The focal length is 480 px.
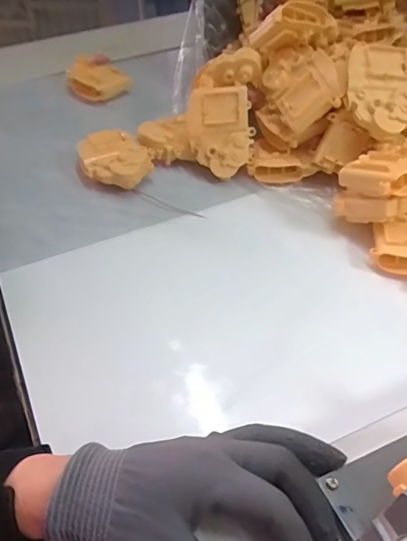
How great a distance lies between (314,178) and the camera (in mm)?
542

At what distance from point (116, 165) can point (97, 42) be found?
1.245ft

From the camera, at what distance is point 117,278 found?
492 millimetres

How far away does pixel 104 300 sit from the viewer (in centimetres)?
49.1

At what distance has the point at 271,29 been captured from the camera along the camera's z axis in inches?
19.55

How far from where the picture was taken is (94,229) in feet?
1.63

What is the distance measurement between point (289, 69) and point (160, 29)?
353 millimetres

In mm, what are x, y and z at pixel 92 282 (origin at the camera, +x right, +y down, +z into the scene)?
(-115, 13, 487)

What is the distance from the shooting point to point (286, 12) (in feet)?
1.63

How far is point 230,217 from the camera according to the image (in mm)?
518

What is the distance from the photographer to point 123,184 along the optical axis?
525mm

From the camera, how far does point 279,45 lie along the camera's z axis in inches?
20.22

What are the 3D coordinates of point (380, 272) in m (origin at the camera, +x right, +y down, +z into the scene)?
(0.168, 0.002, 0.457)

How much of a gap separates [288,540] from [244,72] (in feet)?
1.52

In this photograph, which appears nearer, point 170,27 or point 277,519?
point 277,519

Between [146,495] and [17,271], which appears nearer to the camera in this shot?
[146,495]

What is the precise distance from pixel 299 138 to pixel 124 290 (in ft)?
0.82

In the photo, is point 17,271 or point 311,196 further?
point 311,196

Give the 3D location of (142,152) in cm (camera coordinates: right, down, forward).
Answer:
(-6.9, -13.2, 53.4)

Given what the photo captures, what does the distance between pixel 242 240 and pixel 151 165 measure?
0.454ft

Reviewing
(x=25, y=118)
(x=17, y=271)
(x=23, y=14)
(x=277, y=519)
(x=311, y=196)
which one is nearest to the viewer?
(x=277, y=519)

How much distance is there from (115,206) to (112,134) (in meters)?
0.09

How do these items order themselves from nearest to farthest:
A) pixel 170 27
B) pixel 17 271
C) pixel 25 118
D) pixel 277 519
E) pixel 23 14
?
pixel 277 519 < pixel 17 271 < pixel 25 118 < pixel 170 27 < pixel 23 14
